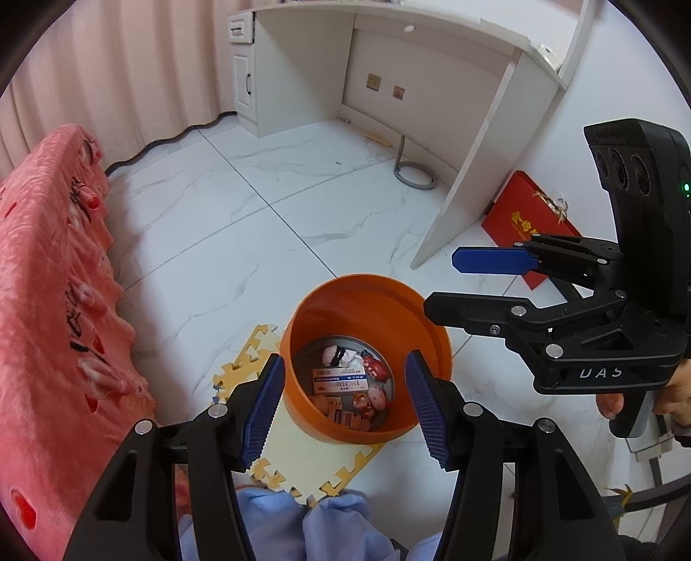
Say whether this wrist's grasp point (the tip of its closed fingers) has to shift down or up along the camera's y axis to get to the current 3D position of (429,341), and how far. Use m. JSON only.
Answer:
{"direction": "down", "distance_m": 0.033}

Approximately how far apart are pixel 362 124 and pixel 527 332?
5.063 ft

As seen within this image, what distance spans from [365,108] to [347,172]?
0.546 m

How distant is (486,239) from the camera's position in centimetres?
95.6

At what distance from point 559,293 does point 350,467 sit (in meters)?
1.079

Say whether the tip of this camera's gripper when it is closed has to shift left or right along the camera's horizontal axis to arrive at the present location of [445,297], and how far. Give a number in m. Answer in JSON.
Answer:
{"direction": "right", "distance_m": 0.049}

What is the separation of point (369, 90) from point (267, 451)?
5.223 feet

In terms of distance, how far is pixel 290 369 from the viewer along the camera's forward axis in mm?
273

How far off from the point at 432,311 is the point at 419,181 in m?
1.127

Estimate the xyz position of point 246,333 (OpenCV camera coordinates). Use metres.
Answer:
(-0.254, 0.096, 0.663)

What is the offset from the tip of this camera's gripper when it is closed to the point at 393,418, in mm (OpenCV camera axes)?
(98, 200, 342)

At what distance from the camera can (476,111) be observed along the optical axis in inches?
31.77

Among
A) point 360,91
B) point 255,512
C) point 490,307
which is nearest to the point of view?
point 490,307

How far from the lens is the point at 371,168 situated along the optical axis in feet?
3.567

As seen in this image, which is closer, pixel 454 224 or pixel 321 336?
pixel 321 336

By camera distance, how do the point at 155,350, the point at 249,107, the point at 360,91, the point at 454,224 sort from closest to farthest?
the point at 155,350
the point at 454,224
the point at 249,107
the point at 360,91

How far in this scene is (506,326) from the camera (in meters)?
0.096

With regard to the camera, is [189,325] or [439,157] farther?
[439,157]

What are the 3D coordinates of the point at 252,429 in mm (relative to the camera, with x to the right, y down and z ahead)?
(-29, 43, 75)

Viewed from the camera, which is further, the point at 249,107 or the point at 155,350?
the point at 249,107

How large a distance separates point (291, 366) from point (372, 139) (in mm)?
1342

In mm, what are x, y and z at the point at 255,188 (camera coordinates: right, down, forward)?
(-346, -426, 943)

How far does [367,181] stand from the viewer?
103.2cm

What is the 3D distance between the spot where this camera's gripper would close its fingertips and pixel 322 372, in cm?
42.9

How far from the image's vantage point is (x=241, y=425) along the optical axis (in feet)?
0.241

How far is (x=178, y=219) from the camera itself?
2.719 feet

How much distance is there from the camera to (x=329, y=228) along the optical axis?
874 millimetres
